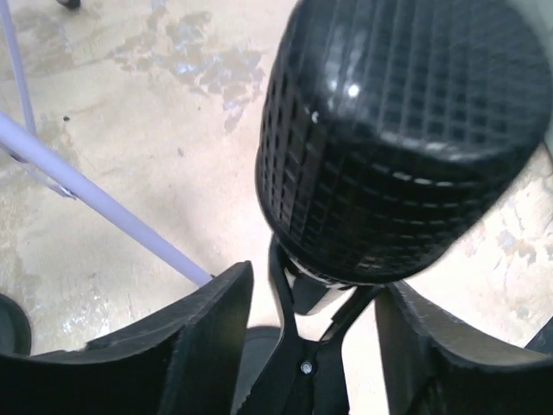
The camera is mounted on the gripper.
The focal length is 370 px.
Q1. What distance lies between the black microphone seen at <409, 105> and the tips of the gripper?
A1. 99 mm

